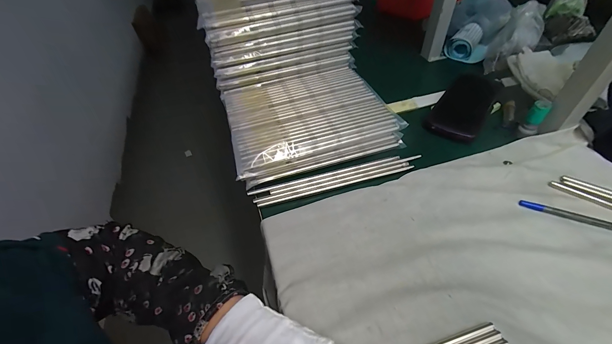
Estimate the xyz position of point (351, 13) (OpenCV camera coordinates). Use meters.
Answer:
(0.074, -0.256, 0.449)

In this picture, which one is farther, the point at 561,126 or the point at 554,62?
the point at 554,62

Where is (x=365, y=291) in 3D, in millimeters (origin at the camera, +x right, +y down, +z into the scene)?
(62, 125, 290)

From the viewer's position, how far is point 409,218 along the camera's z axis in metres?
0.350

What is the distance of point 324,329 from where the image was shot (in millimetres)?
269

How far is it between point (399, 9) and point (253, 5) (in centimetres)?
76.0

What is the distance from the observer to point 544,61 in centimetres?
53.1

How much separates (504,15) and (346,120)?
1.691 ft

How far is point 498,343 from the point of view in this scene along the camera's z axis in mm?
250

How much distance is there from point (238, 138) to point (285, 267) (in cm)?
19.3

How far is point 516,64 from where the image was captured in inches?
20.91

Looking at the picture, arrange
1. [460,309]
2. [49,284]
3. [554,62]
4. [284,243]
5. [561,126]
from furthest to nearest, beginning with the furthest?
[554,62], [561,126], [284,243], [460,309], [49,284]

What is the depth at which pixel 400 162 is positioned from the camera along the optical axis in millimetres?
408

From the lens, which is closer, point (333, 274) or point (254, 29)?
point (333, 274)

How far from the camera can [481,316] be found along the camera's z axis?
0.267 meters

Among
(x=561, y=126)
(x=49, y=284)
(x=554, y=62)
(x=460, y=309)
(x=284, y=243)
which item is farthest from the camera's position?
(x=554, y=62)

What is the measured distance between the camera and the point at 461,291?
28.4 cm

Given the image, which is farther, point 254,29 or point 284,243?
point 254,29

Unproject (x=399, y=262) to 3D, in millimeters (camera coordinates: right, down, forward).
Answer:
(105, 101, 310)

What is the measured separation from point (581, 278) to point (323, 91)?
0.398 m

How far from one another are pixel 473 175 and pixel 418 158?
0.075 m

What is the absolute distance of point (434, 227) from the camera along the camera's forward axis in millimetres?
337

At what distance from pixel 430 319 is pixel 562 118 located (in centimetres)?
34.2
